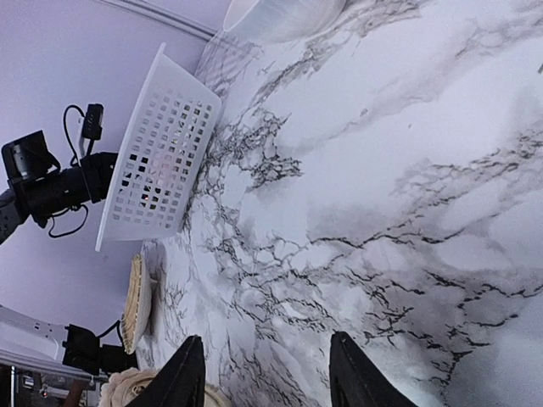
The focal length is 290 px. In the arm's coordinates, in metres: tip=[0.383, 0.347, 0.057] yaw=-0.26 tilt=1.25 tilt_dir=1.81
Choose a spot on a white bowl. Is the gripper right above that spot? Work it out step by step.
White bowl: pixel (255, 20)
Spot straight below the gripper: (351, 345)
Gap right in the picture ≈ 0.016 m (measured parallel to the ground, though from here the point appears left of the landing spot)
Gap up in the picture ≈ 0.184 m
Picture right, in the arm's axes = (cos(yaw), sin(yaw)) = (cos(-0.26), sin(-0.26)) = (0.966, -0.257)
Picture up, in the arm's axes = (-sin(yaw), cos(yaw)) = (0.257, 0.966)
Move = gap right × picture right + gap up × picture up = 0.016 × (0.966, -0.257) + 0.184 × (0.257, 0.966) = (0.063, 0.174) m
New position = tip + move = (0.383, 0.347) + (0.063, 0.174) = (0.446, 0.521) m
Length of the move = √(0.063² + 0.174²) = 0.185 m
Lined up (within 0.02 m)? 0.185 ≥ 0.02, so no
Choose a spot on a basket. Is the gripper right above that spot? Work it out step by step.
Basket: pixel (176, 112)
Spot straight below the gripper: (351, 345)
Gap right in the picture ≈ -0.150 m
Gap up in the picture ≈ 0.247 m
Picture right, in the arm's axes = (cos(yaw), sin(yaw)) = (cos(-0.26), sin(-0.26)) = (0.966, -0.257)
Picture up, in the arm's axes = (-sin(yaw), cos(yaw)) = (0.257, 0.966)
Move = gap right × picture right + gap up × picture up = -0.150 × (0.966, -0.257) + 0.247 × (0.257, 0.966) = (-0.081, 0.277) m
New position = tip + move = (0.383, 0.347) + (-0.081, 0.277) = (0.302, 0.624) m
Length of the move = √((-0.081)² + 0.277²) = 0.289 m
Lined up (within 0.02 m)? 0.289 ≥ 0.02, so no
